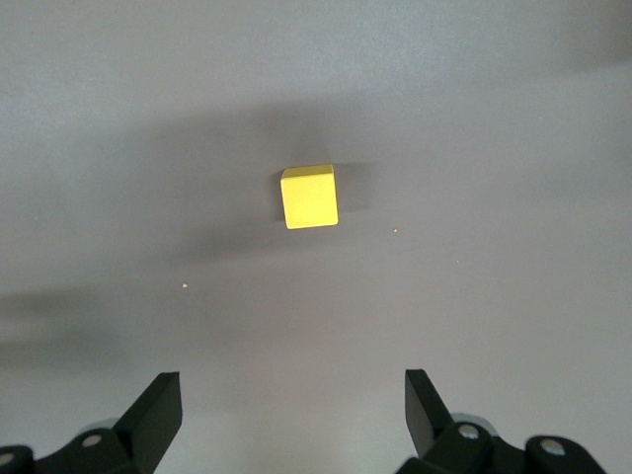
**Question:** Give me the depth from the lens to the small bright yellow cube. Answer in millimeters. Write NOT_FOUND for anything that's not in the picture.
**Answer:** 353

